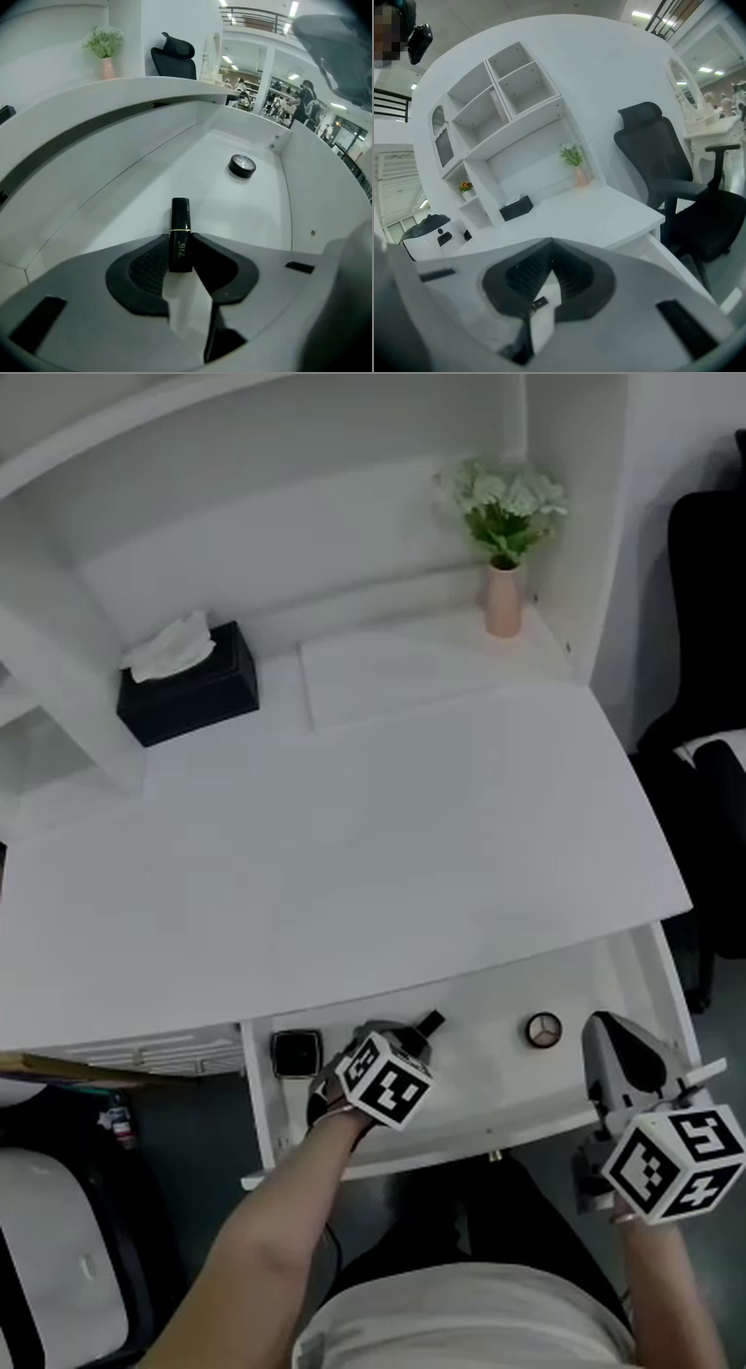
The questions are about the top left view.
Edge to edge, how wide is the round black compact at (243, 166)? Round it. The span of the round black compact at (243, 166) from edge to edge is 0.05 m.
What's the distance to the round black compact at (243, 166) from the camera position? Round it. As far as I can tell, the round black compact at (243, 166) is 0.17 m from the camera.
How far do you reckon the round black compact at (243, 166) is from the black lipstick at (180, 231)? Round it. Taking depth into account, the round black compact at (243, 166) and the black lipstick at (180, 231) are 0.15 m apart.
